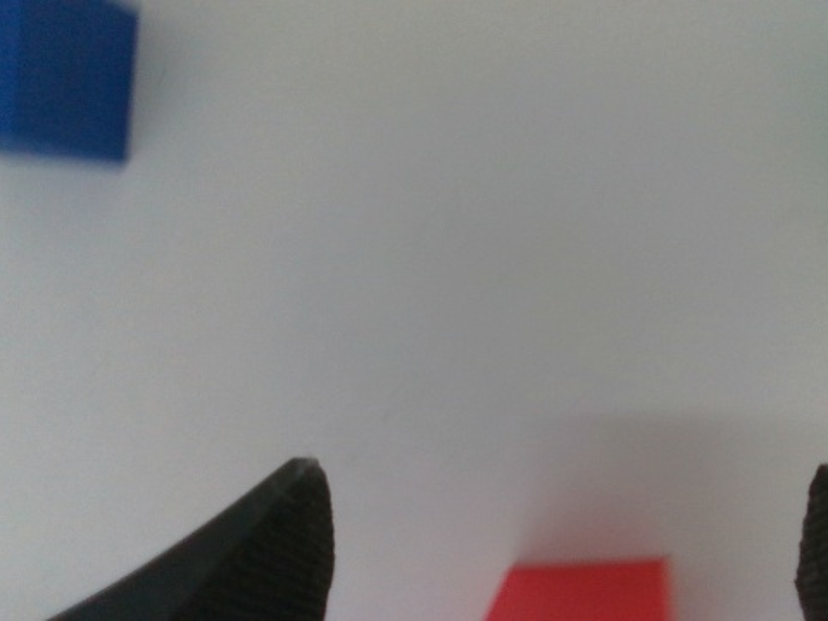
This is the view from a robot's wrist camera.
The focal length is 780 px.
Q: how far left or right do the fingers have to go to be in line with the blue cube located at (x=52, y=45)
A: left 13.7cm
Q: on the wrist cam picture how far up or down is the blue cube located at (x=52, y=45) from where the fingers aim
A: up 6.4cm
Q: how far in front of the tool tip is the blue cube located at (x=52, y=45), along the approach
A: about 12.6cm
